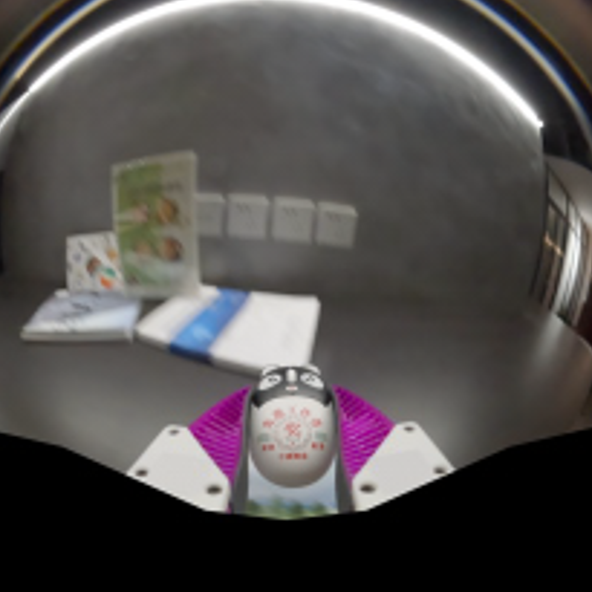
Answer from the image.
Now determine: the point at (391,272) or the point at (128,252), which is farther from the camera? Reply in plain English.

That's the point at (391,272).

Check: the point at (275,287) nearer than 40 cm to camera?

no

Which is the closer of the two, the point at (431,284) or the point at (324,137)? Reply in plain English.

The point at (324,137) is closer.

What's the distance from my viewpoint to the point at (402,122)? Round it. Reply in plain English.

The camera is 48 cm from the point at (402,122).

